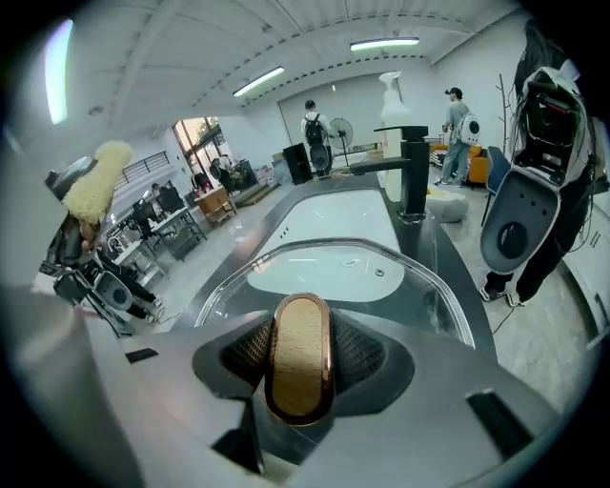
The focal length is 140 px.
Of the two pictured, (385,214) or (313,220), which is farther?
(313,220)

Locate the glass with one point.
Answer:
(430, 285)

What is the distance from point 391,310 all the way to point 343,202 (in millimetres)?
381

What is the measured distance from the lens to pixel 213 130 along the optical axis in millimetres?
3831

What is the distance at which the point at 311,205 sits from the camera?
0.51 meters

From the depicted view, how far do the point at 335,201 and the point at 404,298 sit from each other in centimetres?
39.5

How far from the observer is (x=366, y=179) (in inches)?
21.38

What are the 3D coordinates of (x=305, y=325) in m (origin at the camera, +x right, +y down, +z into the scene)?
(0.001, 0.058, 0.090)

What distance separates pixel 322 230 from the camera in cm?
35.9

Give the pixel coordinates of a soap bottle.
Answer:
(389, 96)

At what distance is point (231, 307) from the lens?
8.44 inches

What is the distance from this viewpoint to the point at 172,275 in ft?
6.58

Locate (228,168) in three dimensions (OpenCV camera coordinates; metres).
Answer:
(-2.378, -2.270, 3.919)

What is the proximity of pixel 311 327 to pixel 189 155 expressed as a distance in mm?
7008

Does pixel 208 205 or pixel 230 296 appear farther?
pixel 208 205

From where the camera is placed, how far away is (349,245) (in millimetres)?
222

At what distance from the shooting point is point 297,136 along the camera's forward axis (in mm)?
3829

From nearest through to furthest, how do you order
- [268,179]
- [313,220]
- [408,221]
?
[408,221]
[313,220]
[268,179]

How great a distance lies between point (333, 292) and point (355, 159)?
4320 mm
